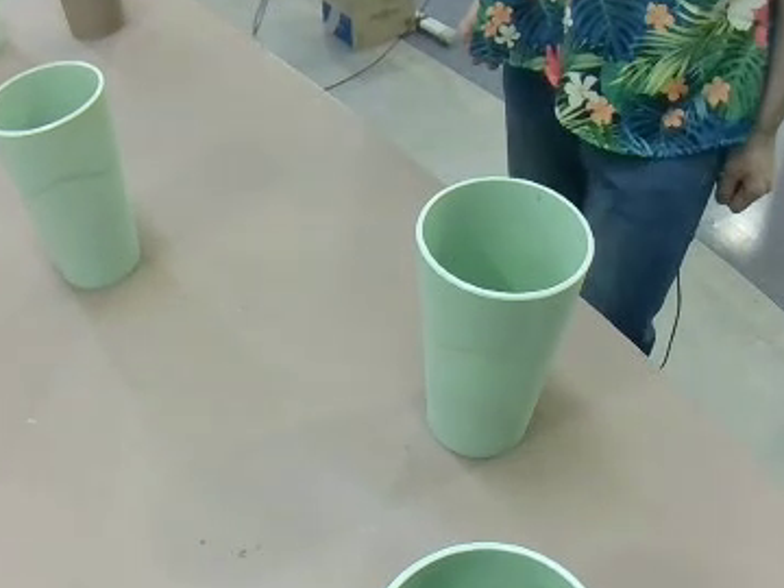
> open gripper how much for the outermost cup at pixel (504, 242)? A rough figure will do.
8 centimetres or so.
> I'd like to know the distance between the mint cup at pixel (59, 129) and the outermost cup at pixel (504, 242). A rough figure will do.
Roughly 29 centimetres in a straight line.
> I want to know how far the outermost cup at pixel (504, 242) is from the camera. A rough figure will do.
That's 42 centimetres.
